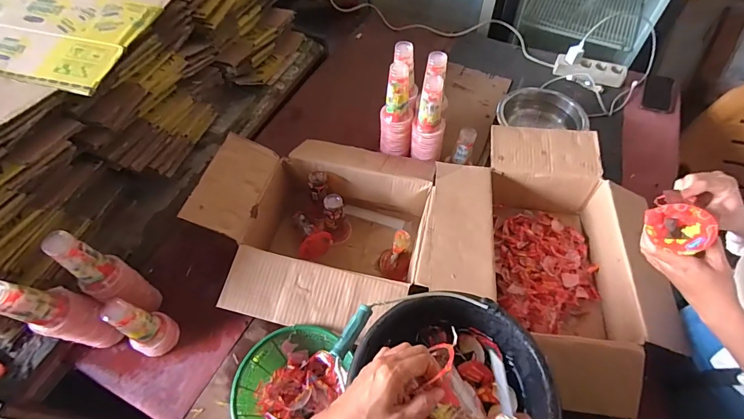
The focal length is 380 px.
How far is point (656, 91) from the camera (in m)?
1.129
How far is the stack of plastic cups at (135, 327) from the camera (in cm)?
70.3
